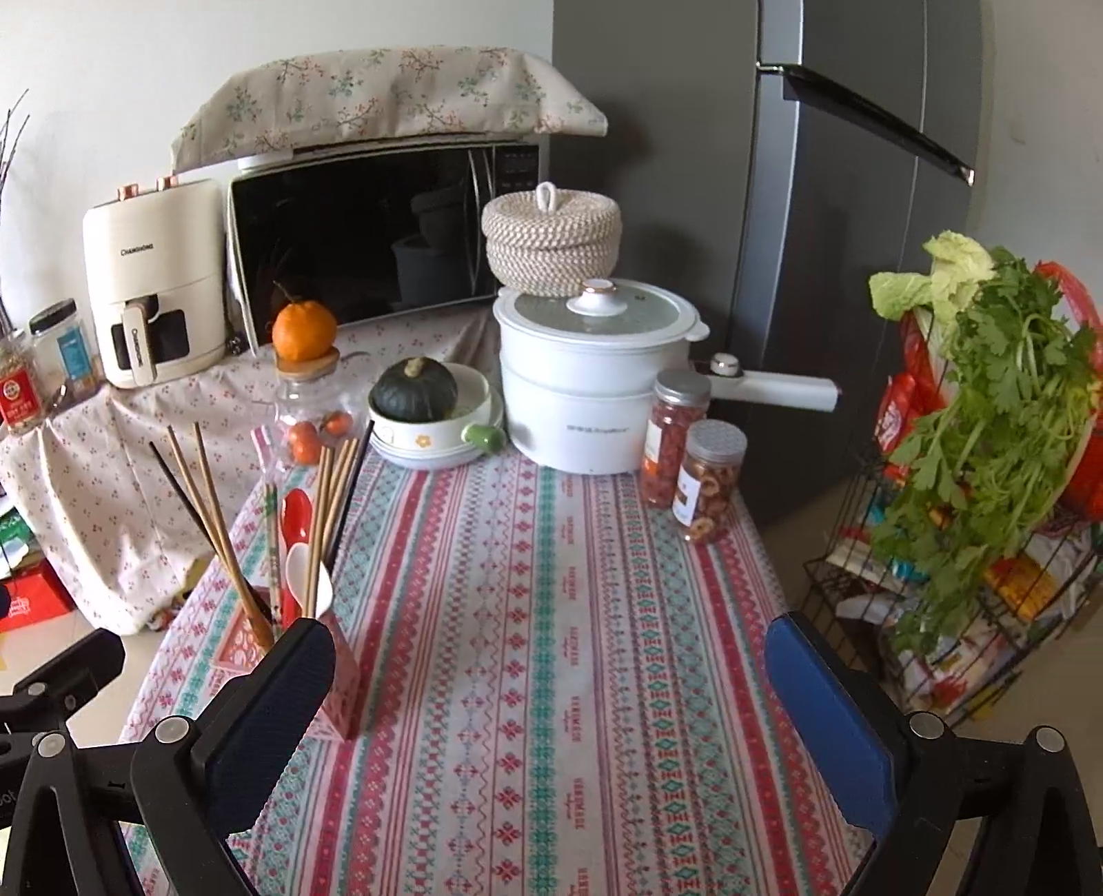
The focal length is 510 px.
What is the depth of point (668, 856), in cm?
25.4
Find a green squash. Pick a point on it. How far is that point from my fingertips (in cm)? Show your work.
Where the fingertips would meet: pixel (557, 602), depth: about 12.9 cm
Green squash: pixel (415, 390), depth: about 56.5 cm
Ahead = object depth - fingertip depth = 56.5 - 12.9 = 43.6 cm
Right of the fingertips: about -16.0 cm
Down from the fingertips: about -12.1 cm
Total distance = sqrt(ahead^2 + right^2 + down^2) = sqrt(43.6^2 + (-16.0)^2 + (-12.1)^2) = 48.0 cm
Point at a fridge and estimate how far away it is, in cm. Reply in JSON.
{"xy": [783, 154], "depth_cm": 51.3}
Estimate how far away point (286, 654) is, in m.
0.085
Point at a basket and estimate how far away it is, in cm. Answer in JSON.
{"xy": [549, 238], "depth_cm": 51.2}
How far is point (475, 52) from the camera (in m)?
0.518
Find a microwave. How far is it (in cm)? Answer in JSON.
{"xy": [365, 231], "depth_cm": 61.5}
